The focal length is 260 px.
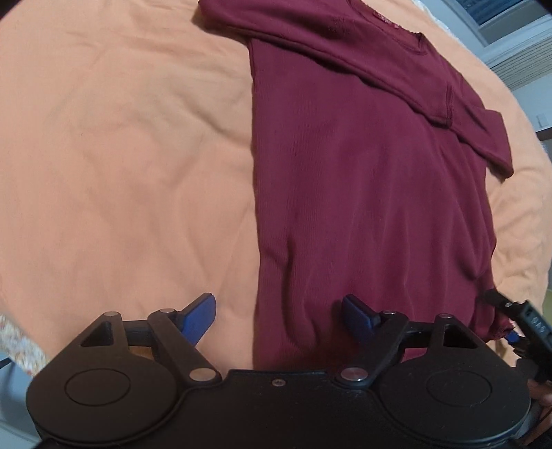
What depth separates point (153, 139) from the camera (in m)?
0.138

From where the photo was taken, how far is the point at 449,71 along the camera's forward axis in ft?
1.100

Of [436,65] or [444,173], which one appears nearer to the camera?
[444,173]

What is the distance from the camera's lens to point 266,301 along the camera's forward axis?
149mm

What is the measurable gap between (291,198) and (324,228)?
29mm

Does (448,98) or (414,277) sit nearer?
(414,277)

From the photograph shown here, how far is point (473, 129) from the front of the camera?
31.2 centimetres

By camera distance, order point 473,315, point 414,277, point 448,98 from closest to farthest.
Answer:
1. point 414,277
2. point 473,315
3. point 448,98

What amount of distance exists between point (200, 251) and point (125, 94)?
121 mm

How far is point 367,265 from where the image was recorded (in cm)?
17.6

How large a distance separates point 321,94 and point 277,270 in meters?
0.151

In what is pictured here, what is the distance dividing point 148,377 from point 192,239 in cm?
9.4

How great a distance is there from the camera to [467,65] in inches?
16.00

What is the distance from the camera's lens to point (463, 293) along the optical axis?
23.0cm

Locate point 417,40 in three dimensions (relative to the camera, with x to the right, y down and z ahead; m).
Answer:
(0.252, -0.360, 0.317)

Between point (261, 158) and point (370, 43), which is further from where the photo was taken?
point (370, 43)

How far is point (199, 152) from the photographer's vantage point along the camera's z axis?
15.0cm

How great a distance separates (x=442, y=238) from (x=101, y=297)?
28.6cm

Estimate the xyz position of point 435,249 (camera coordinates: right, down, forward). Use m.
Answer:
(0.151, 0.011, 0.217)

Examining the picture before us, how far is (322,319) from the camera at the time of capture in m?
0.154

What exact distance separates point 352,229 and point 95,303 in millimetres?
172

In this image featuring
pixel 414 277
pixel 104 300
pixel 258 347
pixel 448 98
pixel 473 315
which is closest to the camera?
pixel 104 300

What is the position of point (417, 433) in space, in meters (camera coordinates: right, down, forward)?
(0.029, 0.041, 0.036)
